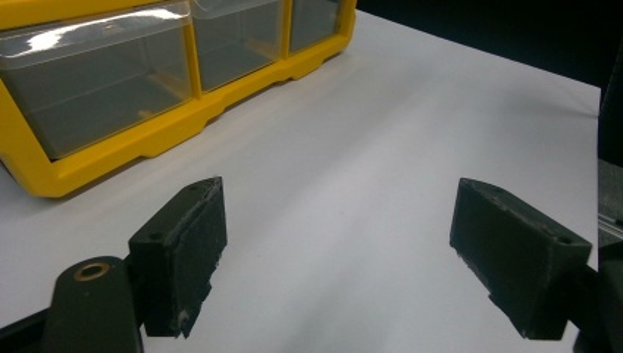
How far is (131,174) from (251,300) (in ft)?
0.455

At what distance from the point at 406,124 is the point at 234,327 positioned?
0.846 feet

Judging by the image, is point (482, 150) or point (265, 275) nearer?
point (265, 275)

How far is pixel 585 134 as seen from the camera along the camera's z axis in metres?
0.373

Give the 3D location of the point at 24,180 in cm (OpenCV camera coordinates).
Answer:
(-17.2, 0.2, 18.9)

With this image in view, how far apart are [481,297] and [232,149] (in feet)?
0.712

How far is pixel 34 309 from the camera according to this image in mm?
166

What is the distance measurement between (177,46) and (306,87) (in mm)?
160

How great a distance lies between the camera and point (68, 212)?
210 mm

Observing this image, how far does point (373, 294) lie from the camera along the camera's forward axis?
0.647ft

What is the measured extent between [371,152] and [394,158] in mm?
22

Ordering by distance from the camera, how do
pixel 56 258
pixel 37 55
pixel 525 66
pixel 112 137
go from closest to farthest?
pixel 37 55 → pixel 56 258 → pixel 112 137 → pixel 525 66

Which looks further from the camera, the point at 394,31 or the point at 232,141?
the point at 394,31

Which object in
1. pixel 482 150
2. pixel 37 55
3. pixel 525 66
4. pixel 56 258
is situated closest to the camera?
pixel 37 55

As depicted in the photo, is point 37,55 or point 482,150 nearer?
point 37,55

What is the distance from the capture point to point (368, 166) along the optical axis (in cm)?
28.2

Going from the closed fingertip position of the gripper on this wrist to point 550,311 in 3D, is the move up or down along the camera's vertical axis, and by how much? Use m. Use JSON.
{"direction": "down", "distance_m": 0.017}

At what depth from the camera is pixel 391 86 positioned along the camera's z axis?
1.300 ft

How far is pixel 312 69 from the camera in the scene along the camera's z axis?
39.2 cm

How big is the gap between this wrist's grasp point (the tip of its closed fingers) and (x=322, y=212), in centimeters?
12.7

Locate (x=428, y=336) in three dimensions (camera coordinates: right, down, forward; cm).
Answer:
(6.7, 9.2, 18.3)

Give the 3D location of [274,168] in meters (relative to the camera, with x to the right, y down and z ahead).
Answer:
(-0.031, -0.007, 0.266)

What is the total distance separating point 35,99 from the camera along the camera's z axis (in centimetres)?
17.9

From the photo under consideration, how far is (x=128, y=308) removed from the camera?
0.185 feet

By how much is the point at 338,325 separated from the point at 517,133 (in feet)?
1.011

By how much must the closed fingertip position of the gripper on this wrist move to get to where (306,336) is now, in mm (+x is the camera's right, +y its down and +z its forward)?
(-12, 80, 61)

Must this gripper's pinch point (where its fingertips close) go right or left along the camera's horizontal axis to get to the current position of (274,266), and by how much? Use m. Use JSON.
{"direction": "left", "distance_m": 0.033}
